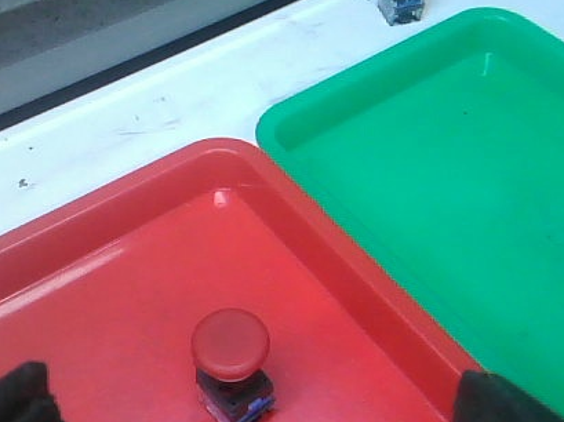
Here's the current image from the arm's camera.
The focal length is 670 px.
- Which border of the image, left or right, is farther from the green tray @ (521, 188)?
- left
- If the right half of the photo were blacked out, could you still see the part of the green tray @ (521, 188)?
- no
